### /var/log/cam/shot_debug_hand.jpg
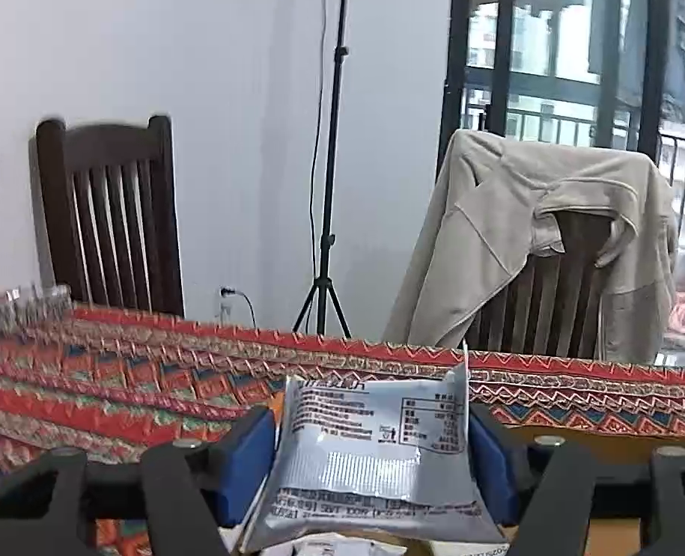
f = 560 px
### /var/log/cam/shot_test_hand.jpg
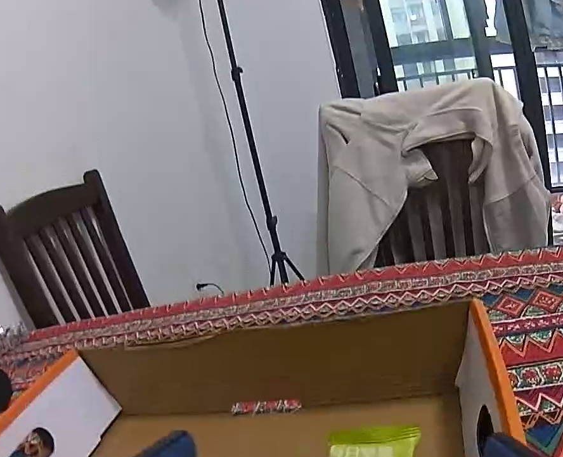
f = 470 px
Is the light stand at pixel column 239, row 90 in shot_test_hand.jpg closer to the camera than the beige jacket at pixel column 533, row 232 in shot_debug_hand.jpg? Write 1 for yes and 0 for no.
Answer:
0
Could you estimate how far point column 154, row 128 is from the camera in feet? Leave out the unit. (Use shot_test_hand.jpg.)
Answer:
5.1
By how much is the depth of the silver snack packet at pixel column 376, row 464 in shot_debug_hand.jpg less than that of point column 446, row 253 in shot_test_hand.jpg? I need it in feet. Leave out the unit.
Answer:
3.1
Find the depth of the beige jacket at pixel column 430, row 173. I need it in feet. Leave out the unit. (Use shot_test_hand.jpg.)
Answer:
3.4
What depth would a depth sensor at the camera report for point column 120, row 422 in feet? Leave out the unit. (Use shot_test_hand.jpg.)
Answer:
1.2
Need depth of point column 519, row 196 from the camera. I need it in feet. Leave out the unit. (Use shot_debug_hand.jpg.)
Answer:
3.5
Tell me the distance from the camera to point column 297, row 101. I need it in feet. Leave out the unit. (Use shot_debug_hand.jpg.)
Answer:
5.8
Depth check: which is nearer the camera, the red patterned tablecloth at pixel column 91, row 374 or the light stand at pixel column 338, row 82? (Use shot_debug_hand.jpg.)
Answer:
red patterned tablecloth
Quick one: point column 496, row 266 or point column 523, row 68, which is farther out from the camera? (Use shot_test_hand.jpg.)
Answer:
point column 523, row 68
